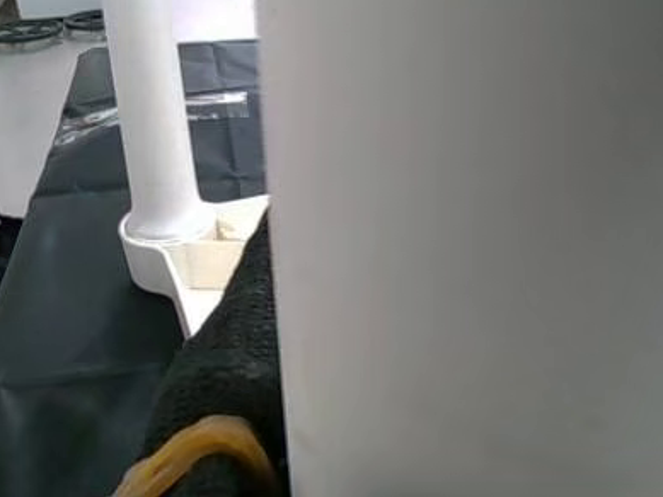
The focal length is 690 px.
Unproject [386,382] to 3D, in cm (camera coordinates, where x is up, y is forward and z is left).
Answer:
(-1.3, 6.8, -0.5)

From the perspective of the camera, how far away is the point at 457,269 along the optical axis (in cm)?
6.0

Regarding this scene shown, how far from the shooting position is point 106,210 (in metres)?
0.46

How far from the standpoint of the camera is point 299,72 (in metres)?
0.06

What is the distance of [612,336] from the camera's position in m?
0.06

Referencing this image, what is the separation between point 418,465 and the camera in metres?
0.07

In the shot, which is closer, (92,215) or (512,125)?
(512,125)

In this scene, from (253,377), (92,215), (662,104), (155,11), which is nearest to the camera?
(662,104)

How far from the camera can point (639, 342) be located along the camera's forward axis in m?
0.06

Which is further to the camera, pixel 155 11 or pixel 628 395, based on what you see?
pixel 155 11

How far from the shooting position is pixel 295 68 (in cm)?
6.1

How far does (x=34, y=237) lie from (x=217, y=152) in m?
0.14

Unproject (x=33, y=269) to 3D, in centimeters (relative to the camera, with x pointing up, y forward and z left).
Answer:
(-1.1, 40.7, 16.9)

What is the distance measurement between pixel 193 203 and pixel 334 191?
30.3cm

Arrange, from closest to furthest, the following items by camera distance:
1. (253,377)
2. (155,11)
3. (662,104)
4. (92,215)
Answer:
(662,104)
(253,377)
(155,11)
(92,215)

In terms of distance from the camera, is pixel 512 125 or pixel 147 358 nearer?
pixel 512 125

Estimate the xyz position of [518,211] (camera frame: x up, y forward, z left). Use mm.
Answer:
(3, 56, -16)

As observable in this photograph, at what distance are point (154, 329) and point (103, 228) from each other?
0.11 m

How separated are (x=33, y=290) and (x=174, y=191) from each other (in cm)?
10.8

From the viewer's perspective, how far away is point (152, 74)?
316 millimetres

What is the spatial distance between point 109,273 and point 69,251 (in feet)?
0.13

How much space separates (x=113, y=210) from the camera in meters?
0.46
